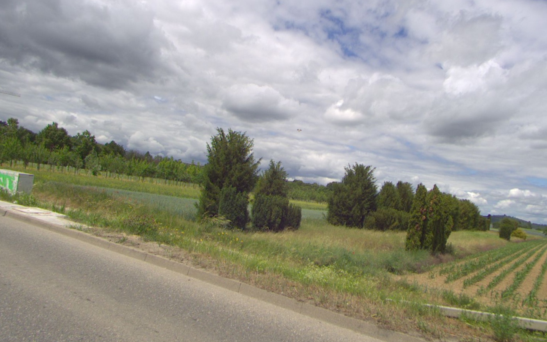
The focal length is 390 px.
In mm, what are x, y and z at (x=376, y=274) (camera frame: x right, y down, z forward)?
(3316, 3167, 12029)

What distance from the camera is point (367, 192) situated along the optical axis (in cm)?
3391

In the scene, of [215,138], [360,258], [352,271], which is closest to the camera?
[352,271]

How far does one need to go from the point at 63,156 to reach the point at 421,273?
62255 millimetres

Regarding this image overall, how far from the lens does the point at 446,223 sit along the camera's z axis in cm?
2554

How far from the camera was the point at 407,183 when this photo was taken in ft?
146

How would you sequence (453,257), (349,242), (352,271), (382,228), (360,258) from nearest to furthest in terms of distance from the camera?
1. (352,271)
2. (360,258)
3. (349,242)
4. (453,257)
5. (382,228)

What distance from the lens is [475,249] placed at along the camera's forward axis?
31950mm

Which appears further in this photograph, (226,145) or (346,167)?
(346,167)

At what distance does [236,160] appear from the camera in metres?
21.0

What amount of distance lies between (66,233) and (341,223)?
25552 millimetres

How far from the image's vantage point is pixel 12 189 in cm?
1388

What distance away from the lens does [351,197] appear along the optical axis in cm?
3194

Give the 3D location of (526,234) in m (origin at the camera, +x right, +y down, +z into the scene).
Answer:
(49.80, 11.89, 73.04)

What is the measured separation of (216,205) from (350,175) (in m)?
16.1

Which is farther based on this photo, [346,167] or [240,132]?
[346,167]

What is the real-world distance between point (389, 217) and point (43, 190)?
26512mm

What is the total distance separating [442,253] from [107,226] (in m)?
22.0

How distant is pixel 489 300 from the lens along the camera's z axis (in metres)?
12.8

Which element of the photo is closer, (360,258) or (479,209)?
(360,258)

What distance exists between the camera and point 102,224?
870cm

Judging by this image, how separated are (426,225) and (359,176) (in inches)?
502

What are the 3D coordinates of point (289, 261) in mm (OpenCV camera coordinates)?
(585, 3173, 13860)
